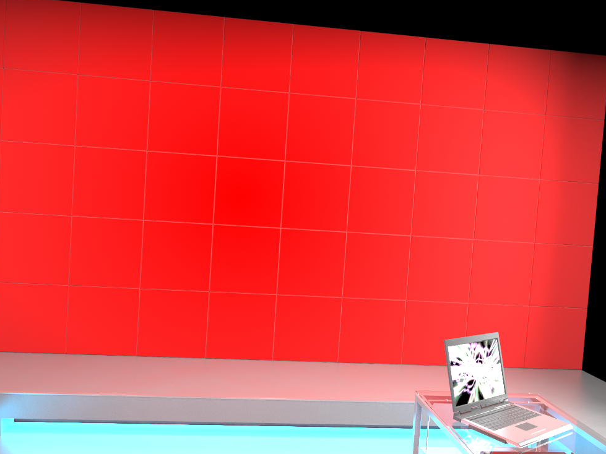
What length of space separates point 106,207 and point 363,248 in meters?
1.91

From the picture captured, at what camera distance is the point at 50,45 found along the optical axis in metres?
3.83

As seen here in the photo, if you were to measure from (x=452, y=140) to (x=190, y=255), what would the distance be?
2.15 meters

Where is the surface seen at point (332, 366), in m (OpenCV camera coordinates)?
(0.22, 1.04, 4.08)

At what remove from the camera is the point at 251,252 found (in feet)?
13.3

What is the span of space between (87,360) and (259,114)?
84.0 inches

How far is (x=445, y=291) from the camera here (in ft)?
14.0

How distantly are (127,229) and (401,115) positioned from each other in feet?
7.19

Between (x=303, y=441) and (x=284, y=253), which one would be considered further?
(x=284, y=253)

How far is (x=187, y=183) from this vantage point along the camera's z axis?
157 inches

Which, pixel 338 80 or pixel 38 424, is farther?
pixel 338 80

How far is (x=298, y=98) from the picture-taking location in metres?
4.05

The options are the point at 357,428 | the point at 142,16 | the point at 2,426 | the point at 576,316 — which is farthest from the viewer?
the point at 576,316

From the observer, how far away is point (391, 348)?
423cm

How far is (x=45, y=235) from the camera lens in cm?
389

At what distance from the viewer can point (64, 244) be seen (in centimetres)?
391

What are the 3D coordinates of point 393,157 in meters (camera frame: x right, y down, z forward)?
(0.69, -0.53, 4.15)

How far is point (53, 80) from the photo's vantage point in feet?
12.6

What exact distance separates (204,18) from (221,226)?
150 cm

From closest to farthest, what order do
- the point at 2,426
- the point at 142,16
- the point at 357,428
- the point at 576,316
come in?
the point at 2,426, the point at 357,428, the point at 142,16, the point at 576,316

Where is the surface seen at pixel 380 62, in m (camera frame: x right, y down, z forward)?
(0.58, -1.23, 4.11)

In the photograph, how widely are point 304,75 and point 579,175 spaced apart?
2.30 m
